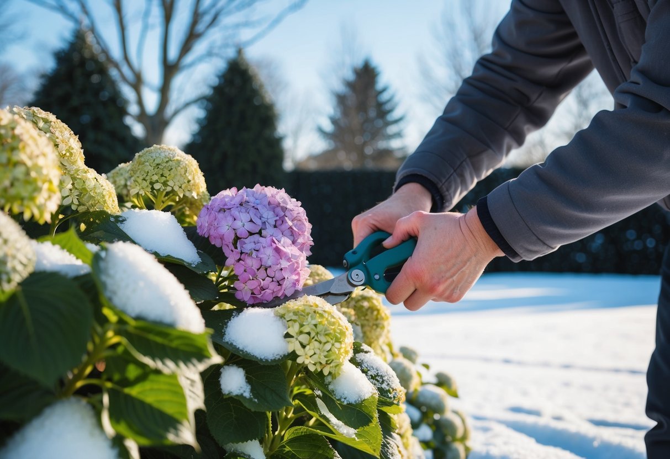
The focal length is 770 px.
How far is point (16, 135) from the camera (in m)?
0.562
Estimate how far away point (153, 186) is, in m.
0.865
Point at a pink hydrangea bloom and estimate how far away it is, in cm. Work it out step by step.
Position in the image: (260, 239)
Edge pixels: (226, 190), (293, 292)
Size in pixels = √((293 − 226)² + (292 − 190)²) = 122 px
True size ≈ 12.2 cm
Distance from the camera = focal length × true size / size in pixels = 770 × 12.2 / 122 = 77.0 cm
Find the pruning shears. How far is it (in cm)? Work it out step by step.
Position in the image: (359, 271)
Edge pixels: (261, 305), (415, 244)
Size in pixels = √((415 − 261)² + (305 − 244)²) = 166 px
True size ≈ 19.2 cm
Distance from the camera = focal length × true size / size in pixels = 770 × 19.2 / 166 = 89.1 cm
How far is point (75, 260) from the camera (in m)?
0.602
